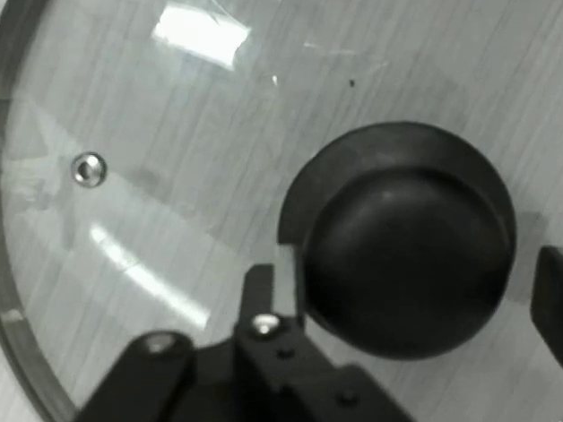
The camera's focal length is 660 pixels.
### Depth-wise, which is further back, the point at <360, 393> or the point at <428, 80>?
Farther: the point at <428, 80>

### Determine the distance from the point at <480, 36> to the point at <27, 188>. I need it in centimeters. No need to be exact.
The distance is about 15cm.

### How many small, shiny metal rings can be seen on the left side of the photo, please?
One

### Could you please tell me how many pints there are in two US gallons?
There are 16 US pints in two US gallons.

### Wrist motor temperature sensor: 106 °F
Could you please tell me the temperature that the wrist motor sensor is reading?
The wrist motor sensor is reading 106 °F.

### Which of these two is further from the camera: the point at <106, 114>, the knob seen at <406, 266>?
The more distant is the point at <106, 114>.

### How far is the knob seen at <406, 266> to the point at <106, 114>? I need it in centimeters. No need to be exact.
Approximately 11cm.

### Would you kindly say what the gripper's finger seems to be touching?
The round black knob

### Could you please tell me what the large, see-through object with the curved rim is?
A glass lid

